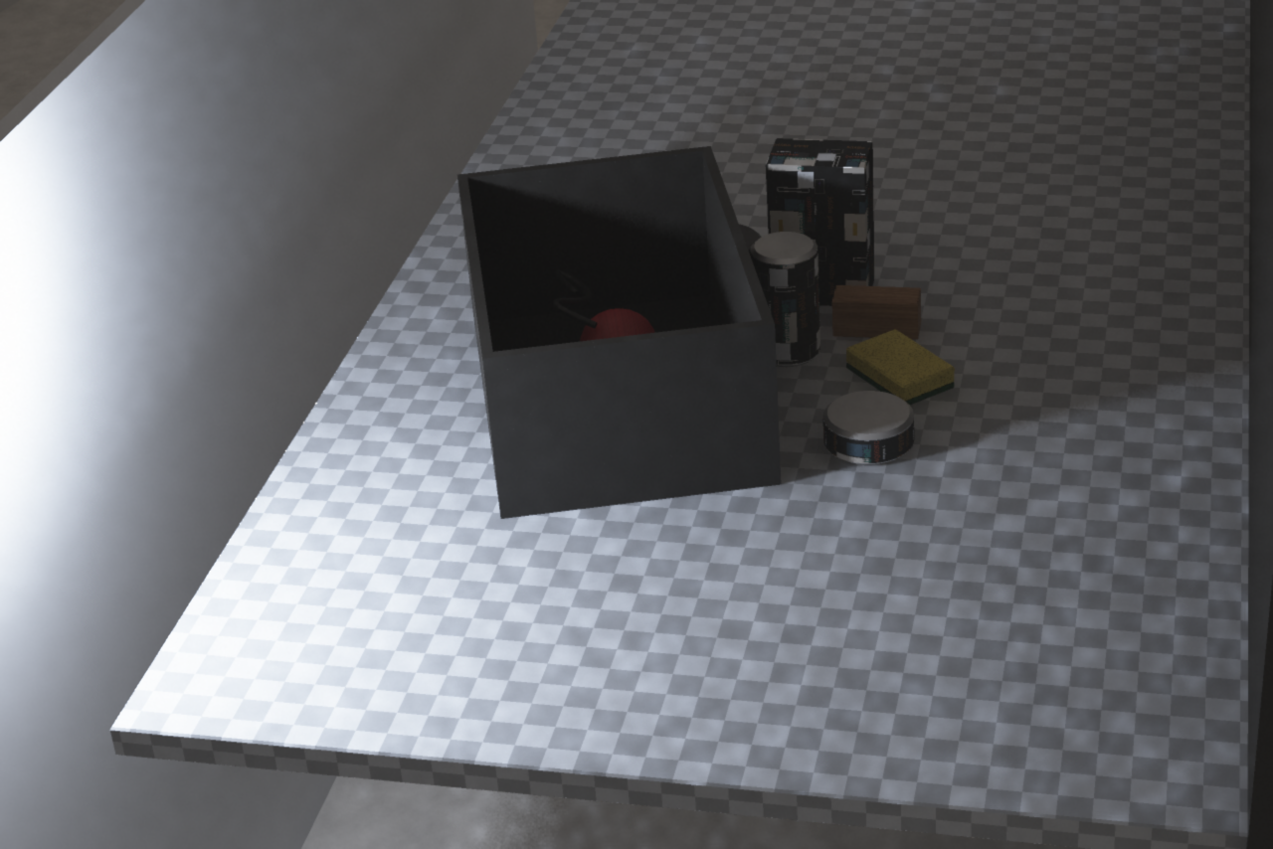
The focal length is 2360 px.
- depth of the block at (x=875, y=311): 238 cm.
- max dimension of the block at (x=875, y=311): 9 cm.
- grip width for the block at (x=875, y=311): 5 cm.
